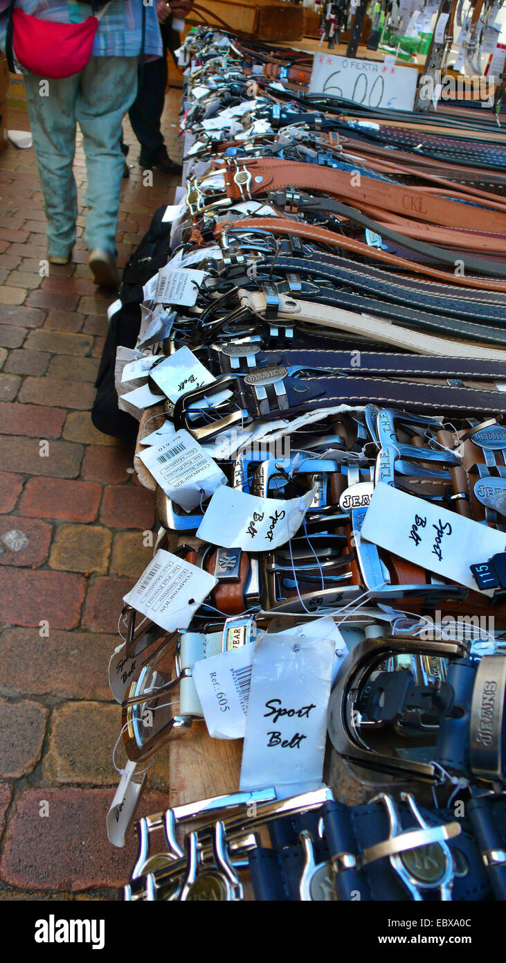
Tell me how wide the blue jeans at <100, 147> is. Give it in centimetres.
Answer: roughly 34.3 cm
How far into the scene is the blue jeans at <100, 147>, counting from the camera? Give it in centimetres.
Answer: 302.3 cm, roughly.
